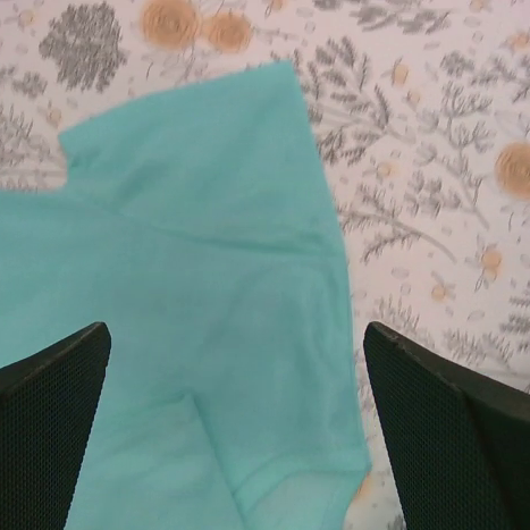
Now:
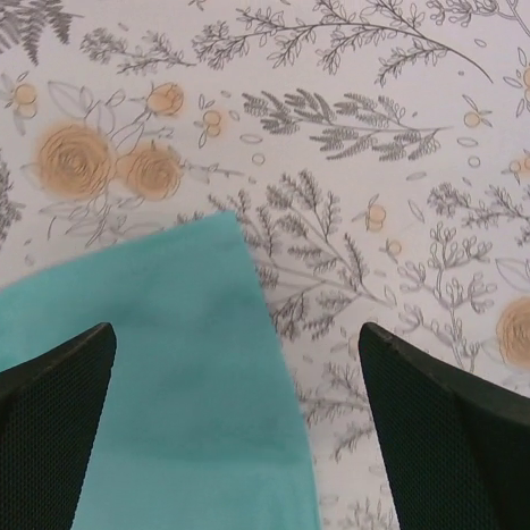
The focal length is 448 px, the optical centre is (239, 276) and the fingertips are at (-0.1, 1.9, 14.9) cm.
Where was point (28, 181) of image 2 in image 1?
[134, 34]
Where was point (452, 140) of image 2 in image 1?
[460, 20]
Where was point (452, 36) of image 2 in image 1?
out of view
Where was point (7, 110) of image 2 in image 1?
out of view
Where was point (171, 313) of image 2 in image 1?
[238, 138]
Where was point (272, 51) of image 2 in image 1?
out of view
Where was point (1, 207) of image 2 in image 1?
[112, 53]
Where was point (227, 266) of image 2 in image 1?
[283, 105]
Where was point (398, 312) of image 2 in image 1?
[416, 148]
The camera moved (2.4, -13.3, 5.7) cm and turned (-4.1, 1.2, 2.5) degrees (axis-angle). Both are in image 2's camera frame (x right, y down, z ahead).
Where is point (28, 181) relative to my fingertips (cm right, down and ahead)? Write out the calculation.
Match in image 1: (134, 34)
Lens distortion: small
Without the rotation = (134, 34) rotated by (4.1, -1.2, -2.5) degrees = (108, -5)
Parallax in y = -5 - 181 = -186 px
Pixels from centre = -5 - 276 = -281 px
Depth = (focal length * move down - pixels from centre * move ahead) / parallax = (448 * (-13.3) - (-281) * 5.7) / (-186) = (-5958.4 - (-1601.7)) / (-186) = -4356.7 / (-186) = 23.4 cm
Right of the camera = (x - centre x) * depth / focal length = (28 - 239) * 23.4 / 448 = -11.0 cm
Down from the camera = (y - centre y) * depth / focal length = (181 - 276) * 23.4 / 448 = -5.0 cm
From the fingertips = (right, down, depth) - fingertips = (-11.0, -5.0, 23.4) - (-0.1, 1.9, 14.9) = (-10.9, -6.9, 8.5) cm
Between the fingers? no
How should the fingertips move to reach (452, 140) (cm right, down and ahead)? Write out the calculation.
Match in image 1: (460, 20)
Lens distortion: small
Without the rotation = (460, 20) rotated by (4.1, -1.2, -2.5) degrees = (446, -31)
Parallax in y = -31 - 140 = -171 px
Pixels from centre = -31 - 276 = -307 px
Depth = (focal length * move down - pixels from centre * move ahead) / parallax = (448 * (-13.3) - (-307) * 5.7) / (-171) = (-5958.4 - (-1749.9)) / (-171) = -4208.5 / (-171) = 24.6 cm
Right of the camera ≈ 11.8 cm
Down from the camera ≈ -7.6 cm
From the fingertips = (right, down, depth) - fingertips = (11.8, -7.6, 24.6) - (-0.1, 1.9, 14.9) = (11.9, -9.5, 9.7) cm
Between the fingers? no
